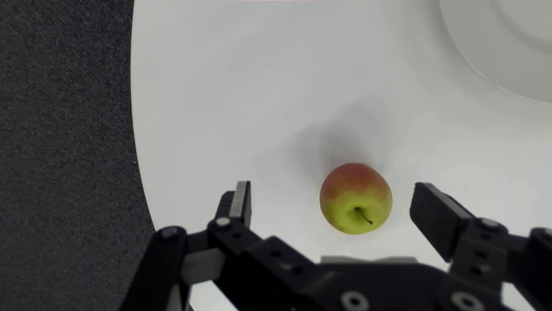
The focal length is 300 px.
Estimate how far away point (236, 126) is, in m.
0.315
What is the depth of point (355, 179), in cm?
26.6
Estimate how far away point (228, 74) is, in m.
0.295
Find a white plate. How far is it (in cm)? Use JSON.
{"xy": [499, 28], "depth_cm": 24.1}
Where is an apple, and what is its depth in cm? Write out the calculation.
Position in the image: (355, 191)
Edge pixels: (319, 198), (391, 198)
Size in the image = 391 - 319 = 72 px
Actual size: about 6.4 cm
Depth = focal length * actual size / size in the image = 300 * 6.4 / 72 = 26.7 cm
